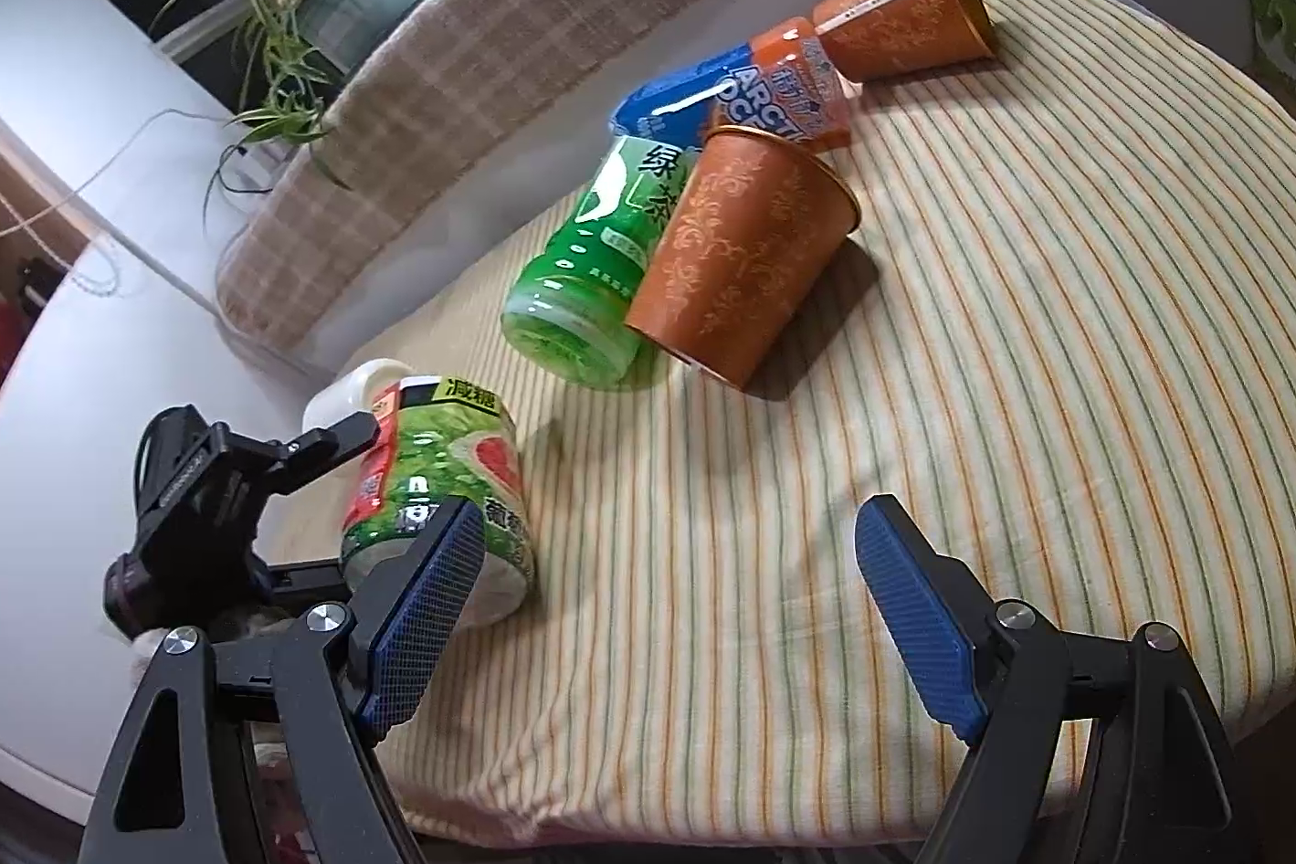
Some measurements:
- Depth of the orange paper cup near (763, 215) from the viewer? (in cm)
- 18.8 centimeters
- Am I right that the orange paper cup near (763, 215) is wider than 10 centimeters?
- No
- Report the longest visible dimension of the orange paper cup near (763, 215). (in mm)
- 86 millimeters
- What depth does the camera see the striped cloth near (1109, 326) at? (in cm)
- 14.0 centimeters
